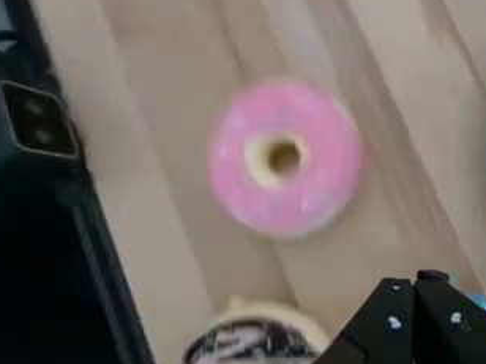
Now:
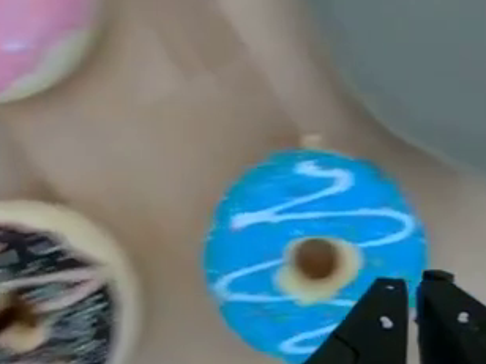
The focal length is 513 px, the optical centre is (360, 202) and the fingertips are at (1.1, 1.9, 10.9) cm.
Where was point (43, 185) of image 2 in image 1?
[290, 296]
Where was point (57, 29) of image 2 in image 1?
[333, 195]
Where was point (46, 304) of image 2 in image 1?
out of view
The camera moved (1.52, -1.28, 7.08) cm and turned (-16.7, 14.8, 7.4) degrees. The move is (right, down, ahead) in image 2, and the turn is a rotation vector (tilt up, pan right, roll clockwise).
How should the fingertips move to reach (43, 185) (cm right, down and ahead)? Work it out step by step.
Match in image 1: (290, 296)
Lens distortion: small
Without the rotation = (290, 296) rotated by (16.7, -14.8, -7.4) degrees = (152, 164)
Parallax in x = 152 - 43 = 109 px
Pixels from centre = 152 - 360 = -208 px
Depth = (focal length * move right - pixels from centre * move ahead) / parallax = (513 * 1.52 - (-208) * 7.08) / 109 = (779.76 - (-1472.64)) / 109 = 2252.4 / 109 = 20.7 cm
Right of the camera ~ -13.0 cm
Down from the camera ~ -0.7 cm
From the fingertips = (right, down, depth) - fingertips = (-13.0, -0.7, 20.7) - (1.1, 1.9, 10.9) = (-14.1, -2.6, 9.8) cm
Would the fingertips close on that exact spot? no
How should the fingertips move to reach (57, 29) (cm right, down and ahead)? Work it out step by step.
Match in image 1: (333, 195)
Lens distortion: small
Without the rotation = (333, 195) rotated by (16.7, -14.8, -7.4) degrees = (179, 49)
Parallax in x = 179 - 57 = 122 px
Pixels from centre = 179 - 360 = -181 px
Depth = (focal length * move right - pixels from centre * move ahead) / parallax = (513 * 1.52 - (-181) * 7.08) / 122 = (779.76 - (-1281.48)) / 122 = 2061.24 / 122 = 16.9 cm
Right of the camera ~ -10.1 cm
Down from the camera ~ -5.8 cm
From the fingertips = (right, down, depth) - fingertips = (-10.1, -5.8, 16.9) - (1.1, 1.9, 10.9) = (-11.2, -7.7, 6.0) cm
Would the fingertips close on that exact spot? no
